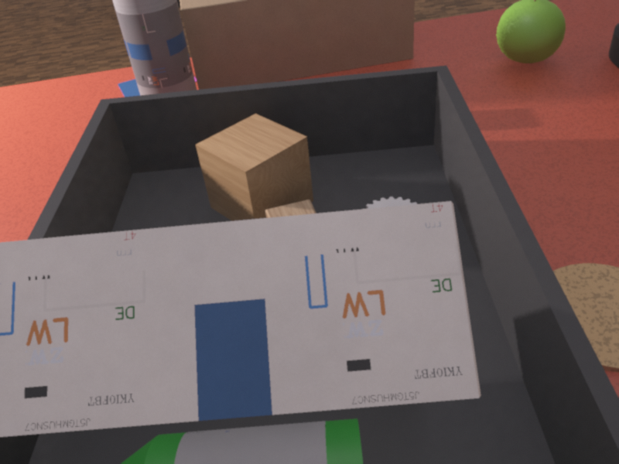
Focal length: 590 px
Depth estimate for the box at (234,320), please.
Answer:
21 cm
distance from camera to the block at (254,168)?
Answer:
43 cm
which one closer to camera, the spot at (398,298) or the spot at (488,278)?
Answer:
the spot at (398,298)
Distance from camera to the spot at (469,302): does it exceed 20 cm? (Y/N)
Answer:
Y
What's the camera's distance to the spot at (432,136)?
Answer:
54 cm
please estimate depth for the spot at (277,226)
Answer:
21 cm
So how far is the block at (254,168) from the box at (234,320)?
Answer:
24 cm
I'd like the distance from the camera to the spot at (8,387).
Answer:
20 cm
